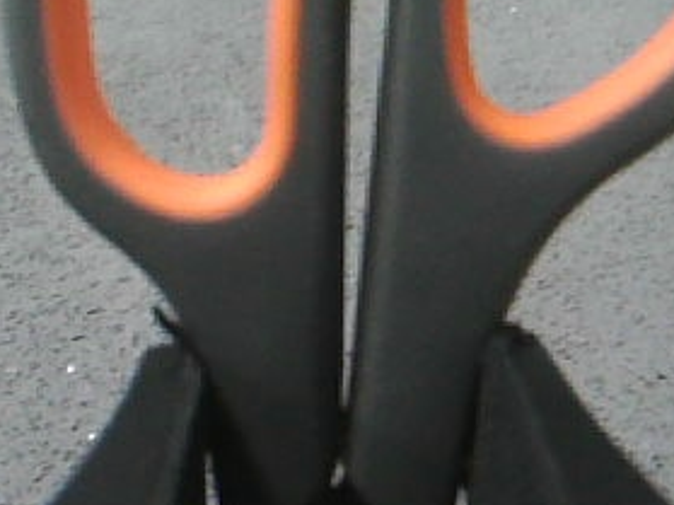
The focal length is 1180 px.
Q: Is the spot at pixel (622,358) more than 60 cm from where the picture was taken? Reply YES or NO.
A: NO
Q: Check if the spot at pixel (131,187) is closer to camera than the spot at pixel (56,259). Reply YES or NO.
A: YES
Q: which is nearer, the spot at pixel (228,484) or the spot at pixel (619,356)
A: spot at pixel (228,484)
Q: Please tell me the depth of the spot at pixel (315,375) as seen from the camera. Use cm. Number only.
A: 11.6
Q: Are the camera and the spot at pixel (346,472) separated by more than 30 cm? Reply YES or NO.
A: NO
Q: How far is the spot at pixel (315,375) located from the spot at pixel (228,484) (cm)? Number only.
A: 1.3
